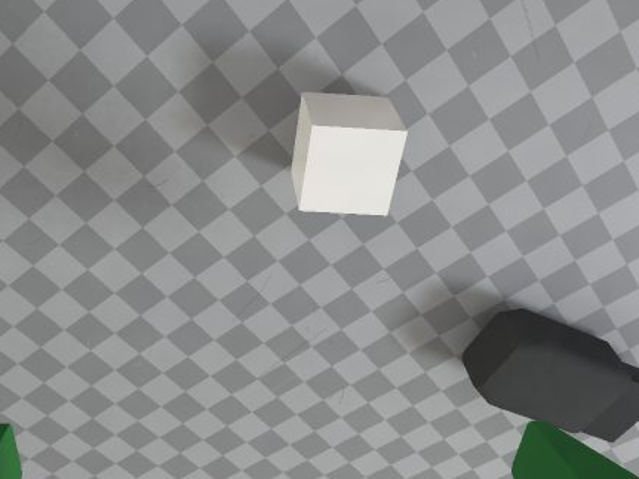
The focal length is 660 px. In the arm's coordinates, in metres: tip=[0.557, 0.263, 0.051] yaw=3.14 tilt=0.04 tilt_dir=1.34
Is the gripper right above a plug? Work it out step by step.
Plug: pixel (559, 375)
Where the gripper would land: (256, 282)
Gap right in the picture ≈ 0.077 m
Gap up in the picture ≈ -0.016 m
Picture right, in the arm's axes = (cos(yaw), sin(yaw)) = (cos(3.14), sin(3.14)) = (-1.000, 0.002)
Picture up, in the arm's axes = (-sin(yaw), cos(yaw)) = (-0.002, -1.000)
Move = gap right × picture right + gap up × picture up = 0.077 × (-1.000, 0.002) + (-0.016) × (-0.002, -1.000) = (-0.077, 0.016) m
New position = tip + move = (0.557, 0.263) + (-0.077, 0.016) = (0.480, 0.279) m
Distance to move = √((-0.077)² + 0.016²) = 0.079 m
Lined up (within 0.02 m)? 0.079 ≥ 0.02, so no
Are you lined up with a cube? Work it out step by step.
Cube: pixel (347, 153)
Where the gripper would land: (256, 282)
Gap right in the picture ≈ 0.015 m
Gap up in the picture ≈ 0.045 m
Picture right, in the arm's axes = (cos(yaw), sin(yaw)) = (cos(3.14), sin(3.14)) = (-1.000, 0.002)
Picture up, in the arm's axes = (-sin(yaw), cos(yaw)) = (-0.002, -1.000)
Move = gap right × picture right + gap up × picture up = 0.015 × (-1.000, 0.002) + 0.045 × (-0.002, -1.000) = (-0.015, -0.045) m
New position = tip + move = (0.557, 0.263) + (-0.015, -0.045) = (0.542, 0.218) m
Distance to move = √((-0.015)² + (-0.045)²) = 0.047 m
Lined up (within 0.02 m)? 0.047 ≥ 0.02, so no
